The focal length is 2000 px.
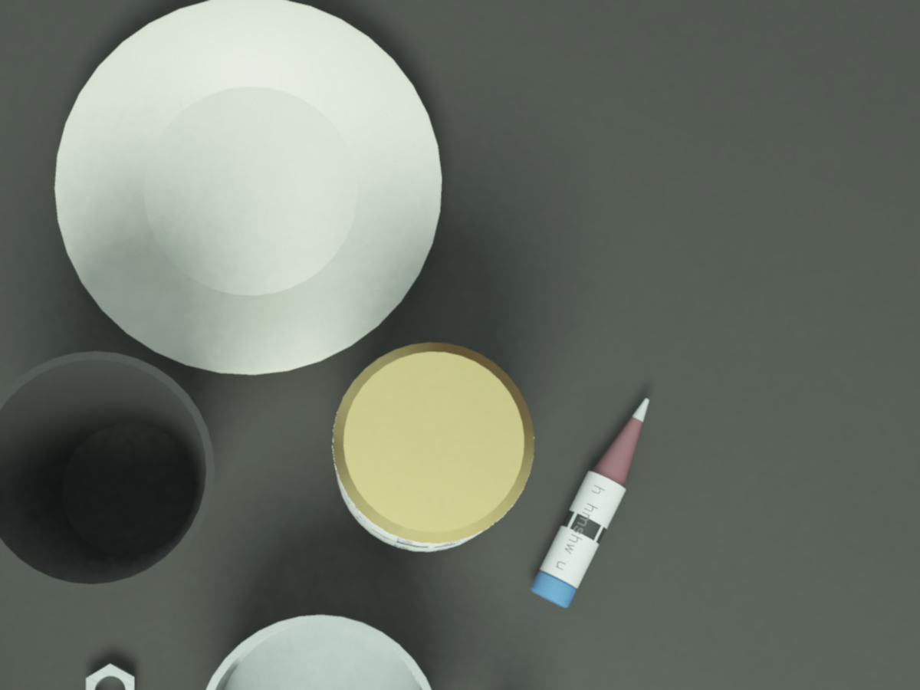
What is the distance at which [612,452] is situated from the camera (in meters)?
0.83

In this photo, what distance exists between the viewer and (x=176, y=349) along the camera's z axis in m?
0.82

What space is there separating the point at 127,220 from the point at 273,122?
0.244 ft

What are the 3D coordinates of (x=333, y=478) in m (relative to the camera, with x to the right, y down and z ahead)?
(-0.053, 0.056, 0.837)

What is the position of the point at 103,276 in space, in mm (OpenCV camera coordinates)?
(-147, -28, 828)

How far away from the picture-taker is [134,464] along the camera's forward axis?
0.83m

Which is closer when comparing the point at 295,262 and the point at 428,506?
the point at 428,506

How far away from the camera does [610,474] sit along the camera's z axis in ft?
2.71

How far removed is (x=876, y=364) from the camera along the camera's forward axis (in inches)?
33.66

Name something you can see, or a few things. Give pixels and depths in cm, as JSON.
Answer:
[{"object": "plate", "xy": [248, 185], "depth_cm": 84.8}, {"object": "can", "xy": [432, 446], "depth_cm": 73.1}]

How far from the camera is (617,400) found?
848 millimetres

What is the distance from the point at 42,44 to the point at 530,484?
28.0 centimetres

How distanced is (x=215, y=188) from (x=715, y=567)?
264 mm

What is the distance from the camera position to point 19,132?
0.85m

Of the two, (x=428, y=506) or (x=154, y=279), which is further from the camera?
(x=154, y=279)

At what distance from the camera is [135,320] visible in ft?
2.71

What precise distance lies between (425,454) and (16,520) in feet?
0.51
